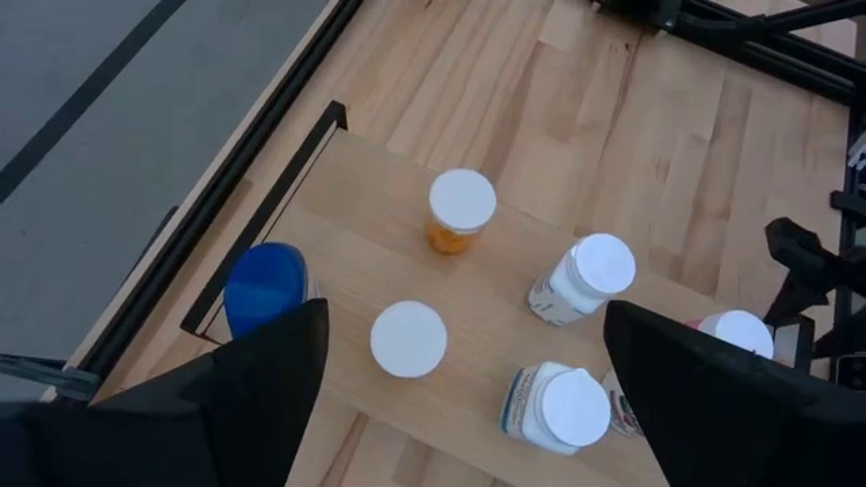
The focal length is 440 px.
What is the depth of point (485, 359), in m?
0.325
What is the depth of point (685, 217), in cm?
56.4
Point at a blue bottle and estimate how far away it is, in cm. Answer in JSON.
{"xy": [264, 287], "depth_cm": 22.8}
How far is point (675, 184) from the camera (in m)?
0.579
